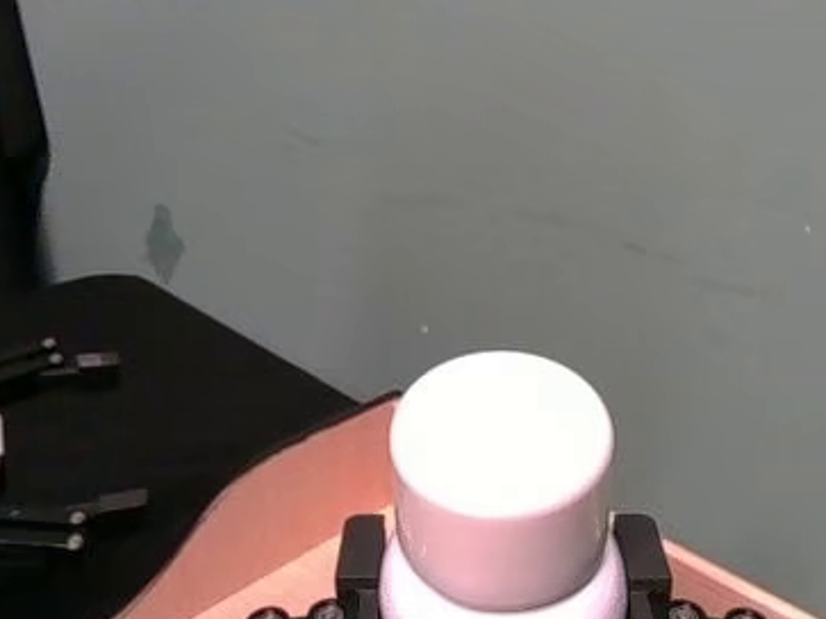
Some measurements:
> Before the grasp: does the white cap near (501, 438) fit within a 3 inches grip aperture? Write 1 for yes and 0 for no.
1
